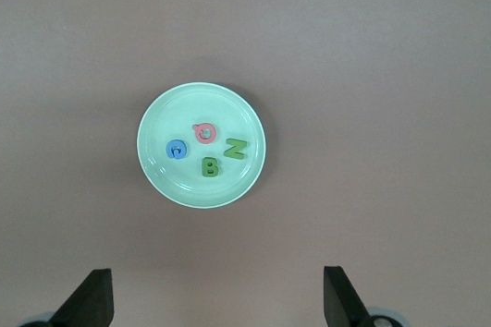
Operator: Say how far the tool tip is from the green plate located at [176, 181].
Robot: Close to 43.0 cm.
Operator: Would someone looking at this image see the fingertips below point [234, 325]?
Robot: No.
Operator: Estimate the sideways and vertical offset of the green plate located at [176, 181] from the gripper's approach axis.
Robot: Shift 9.2 cm left and 5.0 cm down.
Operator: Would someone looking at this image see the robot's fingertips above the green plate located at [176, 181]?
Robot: No.
